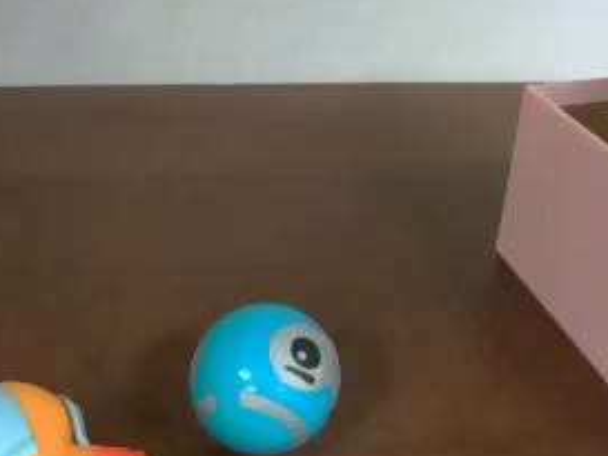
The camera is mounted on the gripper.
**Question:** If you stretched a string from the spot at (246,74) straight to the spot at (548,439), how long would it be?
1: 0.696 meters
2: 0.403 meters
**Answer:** 2: 0.403 meters

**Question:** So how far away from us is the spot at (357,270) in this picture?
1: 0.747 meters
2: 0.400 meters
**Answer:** 2: 0.400 meters

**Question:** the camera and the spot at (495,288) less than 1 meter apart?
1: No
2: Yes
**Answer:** 2: Yes

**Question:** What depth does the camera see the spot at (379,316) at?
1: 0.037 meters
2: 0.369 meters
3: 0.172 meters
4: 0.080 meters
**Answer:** 2: 0.369 meters

